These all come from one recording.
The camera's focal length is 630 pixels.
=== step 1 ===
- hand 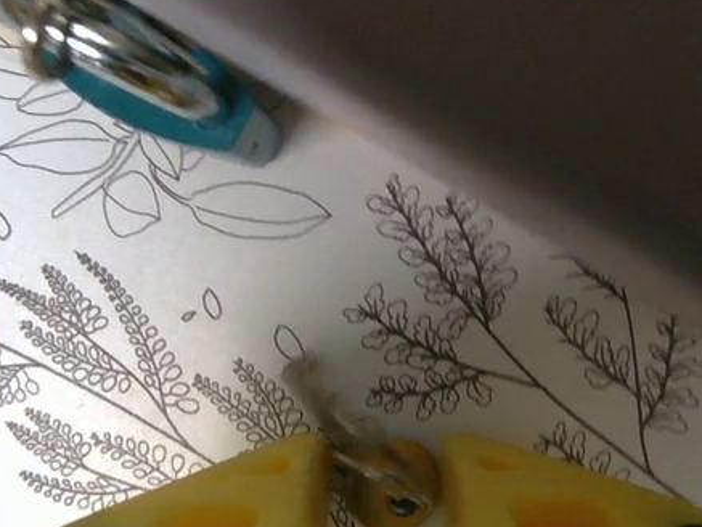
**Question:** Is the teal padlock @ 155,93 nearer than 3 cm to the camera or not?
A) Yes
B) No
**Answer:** B

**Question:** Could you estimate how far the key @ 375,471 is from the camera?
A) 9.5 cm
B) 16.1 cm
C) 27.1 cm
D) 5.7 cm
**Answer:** A

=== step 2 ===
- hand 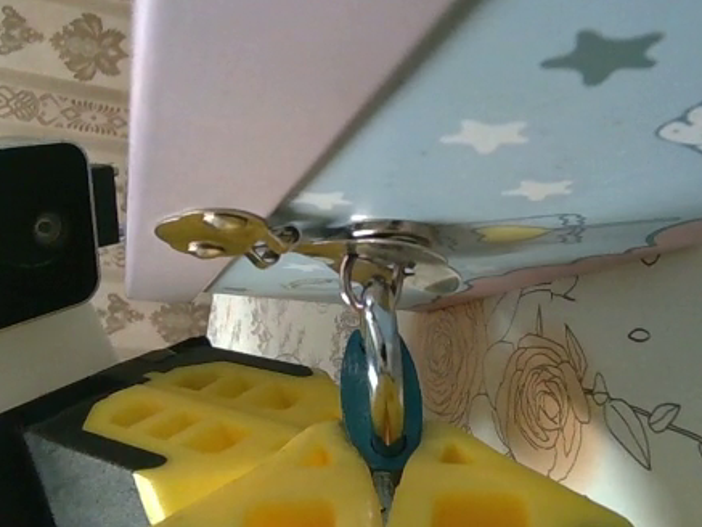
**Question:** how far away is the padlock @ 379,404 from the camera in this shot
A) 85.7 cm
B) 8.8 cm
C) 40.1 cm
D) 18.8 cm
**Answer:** B

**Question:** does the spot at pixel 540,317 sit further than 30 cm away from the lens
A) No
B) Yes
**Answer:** A

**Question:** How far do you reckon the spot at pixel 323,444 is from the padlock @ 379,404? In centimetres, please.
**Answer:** 0.9 cm

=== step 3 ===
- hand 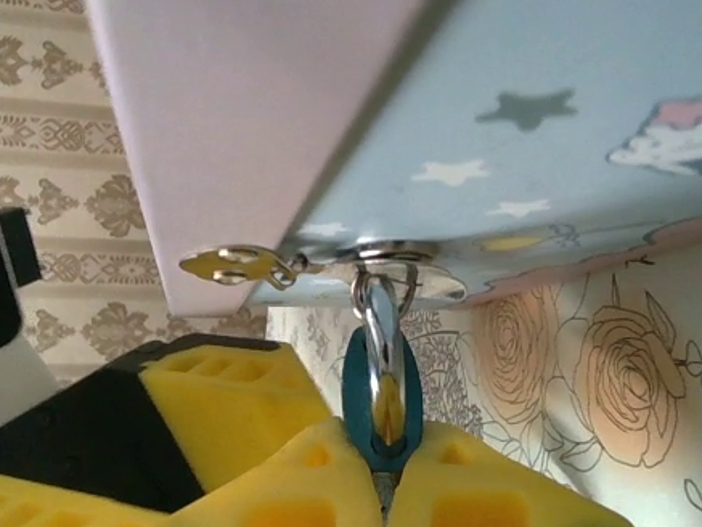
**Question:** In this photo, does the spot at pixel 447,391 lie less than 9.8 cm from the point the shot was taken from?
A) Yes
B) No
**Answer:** B

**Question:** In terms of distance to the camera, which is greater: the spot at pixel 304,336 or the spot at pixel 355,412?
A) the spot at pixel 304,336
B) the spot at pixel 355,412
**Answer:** A

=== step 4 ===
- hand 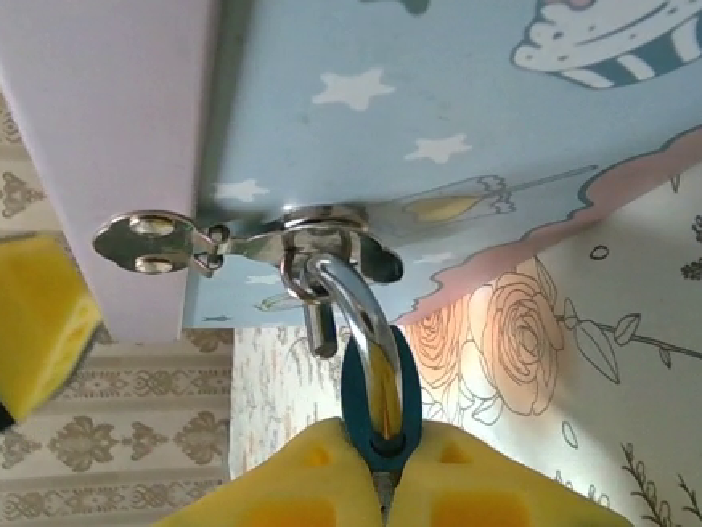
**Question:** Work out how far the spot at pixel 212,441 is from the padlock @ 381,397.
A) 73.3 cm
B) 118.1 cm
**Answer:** A

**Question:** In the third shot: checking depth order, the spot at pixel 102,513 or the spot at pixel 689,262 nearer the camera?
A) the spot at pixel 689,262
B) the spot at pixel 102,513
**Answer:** A

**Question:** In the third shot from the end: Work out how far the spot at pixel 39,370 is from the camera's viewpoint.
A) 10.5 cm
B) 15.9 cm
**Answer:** B

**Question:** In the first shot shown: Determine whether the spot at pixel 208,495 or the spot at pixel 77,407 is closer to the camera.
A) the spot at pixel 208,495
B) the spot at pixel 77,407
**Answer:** A

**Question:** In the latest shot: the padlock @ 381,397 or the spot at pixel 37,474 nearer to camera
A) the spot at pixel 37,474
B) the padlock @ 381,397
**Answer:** B

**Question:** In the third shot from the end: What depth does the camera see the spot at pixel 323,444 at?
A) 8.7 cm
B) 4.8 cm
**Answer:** A

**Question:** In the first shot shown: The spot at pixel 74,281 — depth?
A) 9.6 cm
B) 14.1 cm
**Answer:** A

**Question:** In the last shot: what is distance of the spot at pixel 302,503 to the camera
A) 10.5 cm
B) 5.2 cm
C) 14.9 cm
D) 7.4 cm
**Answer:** D

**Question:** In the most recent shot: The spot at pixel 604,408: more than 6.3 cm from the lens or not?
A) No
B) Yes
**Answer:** B

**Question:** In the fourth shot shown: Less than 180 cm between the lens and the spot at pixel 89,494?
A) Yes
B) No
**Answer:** A

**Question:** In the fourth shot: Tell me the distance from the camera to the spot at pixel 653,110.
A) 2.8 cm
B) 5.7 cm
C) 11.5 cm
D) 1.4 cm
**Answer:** B

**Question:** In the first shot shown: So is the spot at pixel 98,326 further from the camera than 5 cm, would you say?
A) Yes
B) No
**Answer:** A

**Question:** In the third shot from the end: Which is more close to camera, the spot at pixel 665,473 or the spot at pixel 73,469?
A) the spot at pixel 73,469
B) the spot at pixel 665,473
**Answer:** B

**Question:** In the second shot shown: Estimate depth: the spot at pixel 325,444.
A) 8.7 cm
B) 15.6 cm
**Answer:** A

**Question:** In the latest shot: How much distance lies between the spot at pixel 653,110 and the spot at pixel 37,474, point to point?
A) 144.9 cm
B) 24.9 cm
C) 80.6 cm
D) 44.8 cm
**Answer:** C

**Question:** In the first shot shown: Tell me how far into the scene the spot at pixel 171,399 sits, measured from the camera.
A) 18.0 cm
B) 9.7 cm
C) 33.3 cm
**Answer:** B

